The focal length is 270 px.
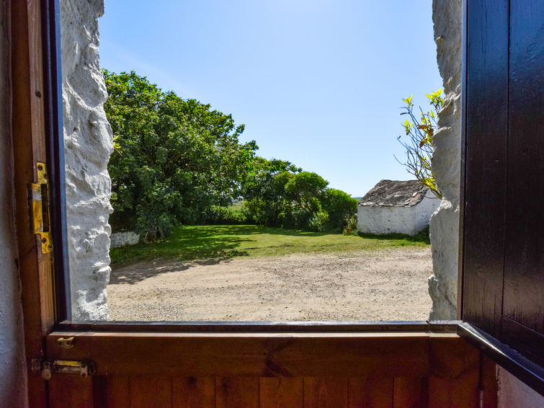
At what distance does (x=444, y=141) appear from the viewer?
5.12 ft

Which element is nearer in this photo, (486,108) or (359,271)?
(486,108)

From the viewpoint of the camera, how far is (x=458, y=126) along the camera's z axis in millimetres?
1454

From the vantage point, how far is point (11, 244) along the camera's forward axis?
2.86ft

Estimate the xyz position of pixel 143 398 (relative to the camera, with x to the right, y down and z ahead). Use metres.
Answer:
(-0.46, 0.69, 0.96)

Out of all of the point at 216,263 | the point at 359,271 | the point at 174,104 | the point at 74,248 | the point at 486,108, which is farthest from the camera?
the point at 174,104

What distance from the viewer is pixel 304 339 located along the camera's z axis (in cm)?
89

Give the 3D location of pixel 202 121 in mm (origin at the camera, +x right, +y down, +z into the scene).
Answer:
(-3458, -4124, 13500)

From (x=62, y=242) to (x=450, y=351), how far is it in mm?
1362

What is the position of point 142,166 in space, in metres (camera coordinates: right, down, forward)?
(-4.24, -1.24, 8.84)

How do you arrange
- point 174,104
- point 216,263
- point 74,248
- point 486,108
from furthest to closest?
1. point 174,104
2. point 216,263
3. point 74,248
4. point 486,108

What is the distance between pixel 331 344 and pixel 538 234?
0.63m

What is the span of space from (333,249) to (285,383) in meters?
8.88

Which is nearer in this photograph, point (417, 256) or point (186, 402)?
point (186, 402)

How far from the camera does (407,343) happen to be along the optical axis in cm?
88

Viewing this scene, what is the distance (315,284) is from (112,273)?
16.7 ft

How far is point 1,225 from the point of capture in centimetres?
84

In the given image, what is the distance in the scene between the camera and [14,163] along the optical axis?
0.87 m

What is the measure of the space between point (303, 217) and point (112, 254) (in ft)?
34.2

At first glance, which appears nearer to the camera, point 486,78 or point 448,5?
point 486,78

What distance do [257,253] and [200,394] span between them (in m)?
8.16

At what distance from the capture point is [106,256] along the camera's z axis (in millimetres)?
1674

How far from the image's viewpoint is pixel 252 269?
695 cm
